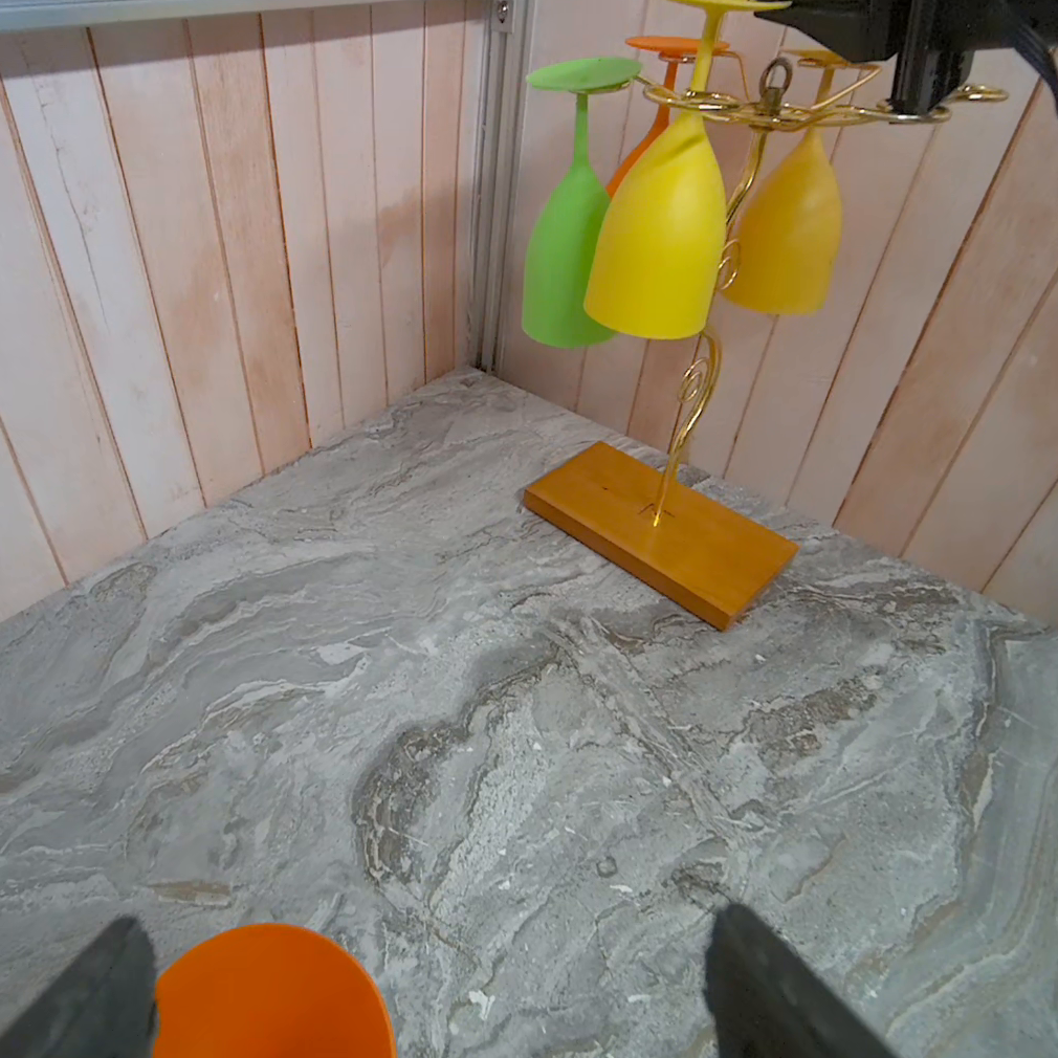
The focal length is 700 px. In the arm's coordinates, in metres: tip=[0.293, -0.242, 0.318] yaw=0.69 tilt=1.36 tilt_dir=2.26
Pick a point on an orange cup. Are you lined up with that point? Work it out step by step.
Orange cup: at (277, 1053)
Going straight down, the gripper lands: below the image
Gap right in the image: about -0.053 m
Gap up in the image: about 0.050 m
Image right, in the arm's axes = (cos(yaw), sin(yaw)) = (cos(0.69), sin(0.69)) = (0.771, 0.637)
Image up, in the arm's axes = (-sin(yaw), cos(yaw)) = (-0.637, 0.771)
Move = gap right * image right + gap up * image up = -0.053 * (0.771, 0.637) + 0.050 * (-0.637, 0.771) = (-0.073, 0.005) m
Goal = tip + move = (0.293, -0.242) + (-0.073, 0.005) = (0.220, -0.237) m
Length of the move = sqrt((-0.073)^2 + 0.005^2) = 0.073 m
Lined up (within 0.02 m)? 0.073 >= 0.02, so no
